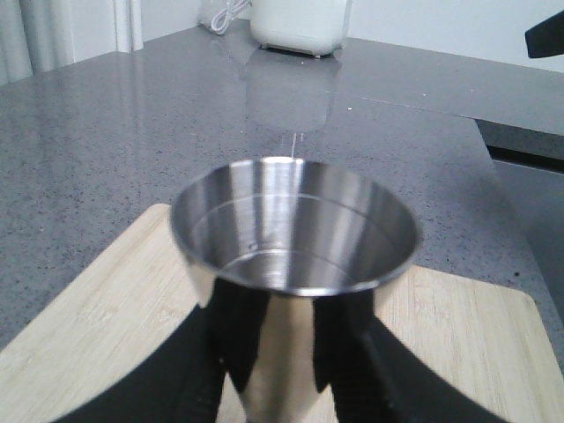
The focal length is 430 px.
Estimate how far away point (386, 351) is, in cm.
8.2
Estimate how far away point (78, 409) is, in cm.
6.2
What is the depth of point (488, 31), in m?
1.154
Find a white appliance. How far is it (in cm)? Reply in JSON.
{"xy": [310, 26], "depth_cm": 90.6}
